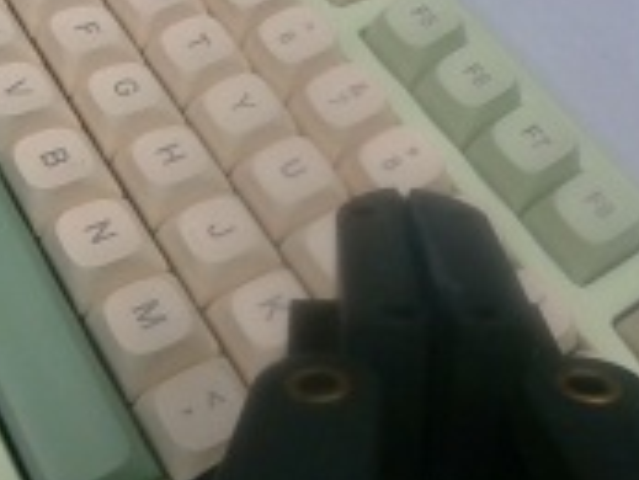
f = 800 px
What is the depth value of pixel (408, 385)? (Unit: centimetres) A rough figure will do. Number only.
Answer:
8
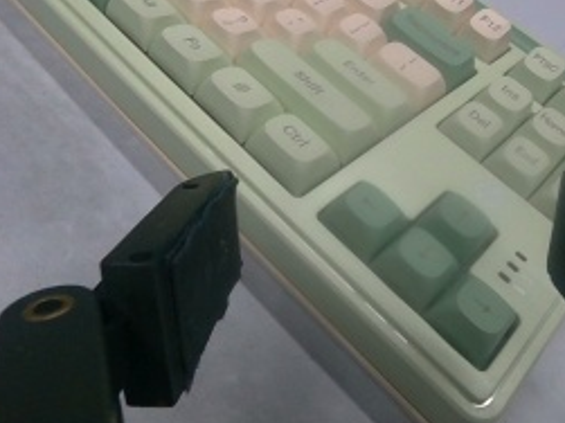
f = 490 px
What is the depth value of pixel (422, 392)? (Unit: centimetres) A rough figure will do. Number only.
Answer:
12
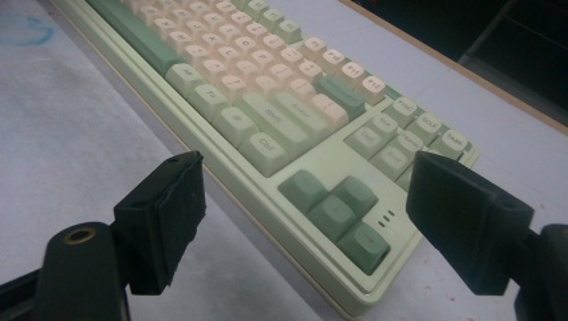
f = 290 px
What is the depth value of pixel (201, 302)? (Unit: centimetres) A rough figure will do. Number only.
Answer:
12
